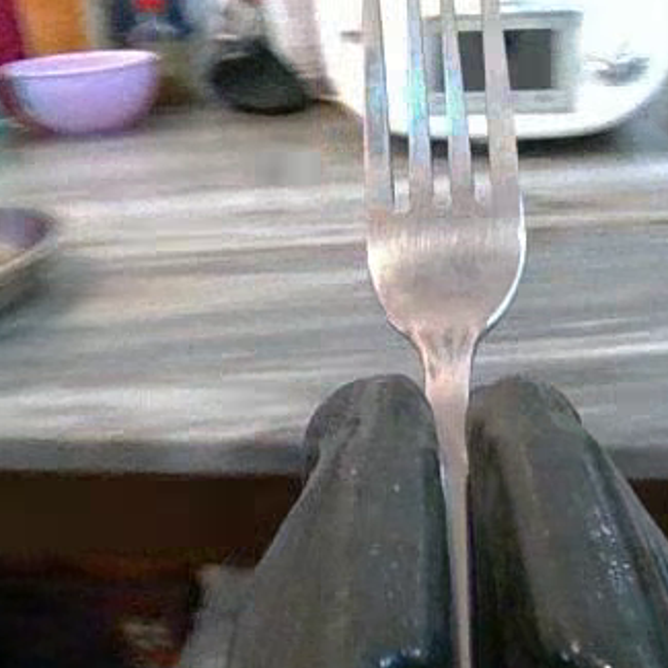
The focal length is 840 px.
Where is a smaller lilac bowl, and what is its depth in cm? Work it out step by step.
Position in the image: (95, 89)
Edge pixels: (17, 99), (157, 85)
Span in pixels = sqrt((157 - 17)^2 + (99 - 85)^2) = 141 px
Physical span ≈ 12.5 cm
Distance from the camera = focal length * physical span / span in pixels = 840 * 12.5 / 141 = 74.5 cm
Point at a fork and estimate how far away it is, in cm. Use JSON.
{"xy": [442, 257], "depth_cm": 12.3}
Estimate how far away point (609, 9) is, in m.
0.607
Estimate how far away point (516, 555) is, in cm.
6.7
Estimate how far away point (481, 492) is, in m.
0.079
